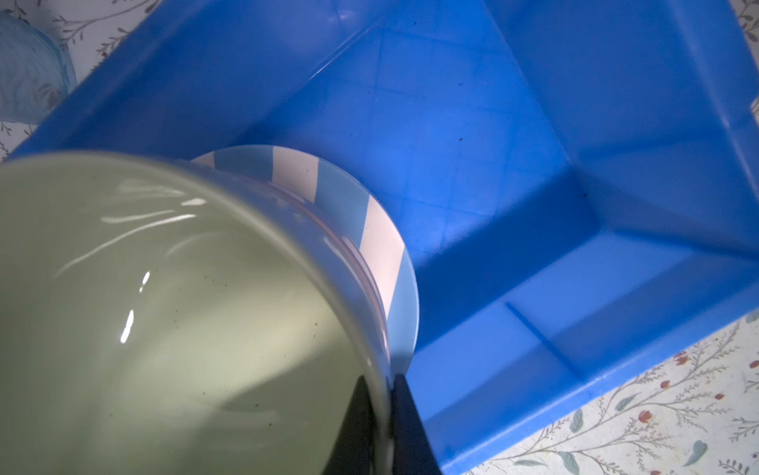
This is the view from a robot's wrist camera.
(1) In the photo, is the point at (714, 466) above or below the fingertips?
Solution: below
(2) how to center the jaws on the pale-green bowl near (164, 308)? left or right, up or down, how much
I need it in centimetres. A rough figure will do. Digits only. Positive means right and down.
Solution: -10, -1
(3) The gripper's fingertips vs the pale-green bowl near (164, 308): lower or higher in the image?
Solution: lower
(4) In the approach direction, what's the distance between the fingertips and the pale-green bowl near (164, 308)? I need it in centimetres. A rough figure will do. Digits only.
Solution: 3
